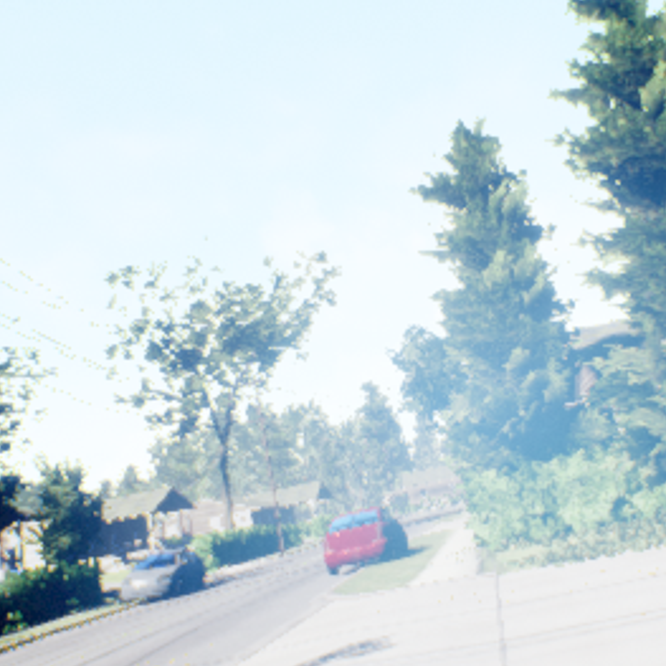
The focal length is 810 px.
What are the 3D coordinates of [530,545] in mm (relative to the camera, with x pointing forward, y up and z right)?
(18186, -4947, 4644)

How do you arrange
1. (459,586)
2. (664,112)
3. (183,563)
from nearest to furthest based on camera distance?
(459,586) < (664,112) < (183,563)

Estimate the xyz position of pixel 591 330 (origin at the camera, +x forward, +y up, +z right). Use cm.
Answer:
(3000, 4, 997)

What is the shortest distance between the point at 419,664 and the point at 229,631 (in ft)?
23.5

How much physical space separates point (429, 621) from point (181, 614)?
11.9 metres

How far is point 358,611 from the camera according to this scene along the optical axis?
12443mm

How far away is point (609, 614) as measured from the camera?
803cm

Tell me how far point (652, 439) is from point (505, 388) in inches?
263

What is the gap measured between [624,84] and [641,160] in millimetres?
2135

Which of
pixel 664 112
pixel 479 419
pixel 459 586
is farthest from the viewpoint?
pixel 479 419

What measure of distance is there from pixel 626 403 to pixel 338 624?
893cm

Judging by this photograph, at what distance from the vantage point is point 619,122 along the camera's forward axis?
1677 cm

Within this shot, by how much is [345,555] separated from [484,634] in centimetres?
1367

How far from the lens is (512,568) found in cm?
1437

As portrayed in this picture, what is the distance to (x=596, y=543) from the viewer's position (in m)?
15.6

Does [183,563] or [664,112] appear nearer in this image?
[664,112]

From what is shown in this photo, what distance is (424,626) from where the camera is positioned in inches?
379

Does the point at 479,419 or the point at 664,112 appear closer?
the point at 664,112

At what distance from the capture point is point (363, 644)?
9.14 m

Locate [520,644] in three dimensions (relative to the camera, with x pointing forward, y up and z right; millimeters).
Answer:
(7513, -2994, 1826)

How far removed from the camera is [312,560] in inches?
1338

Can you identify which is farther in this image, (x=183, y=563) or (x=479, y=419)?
(x=183, y=563)

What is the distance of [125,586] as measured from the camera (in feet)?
92.0
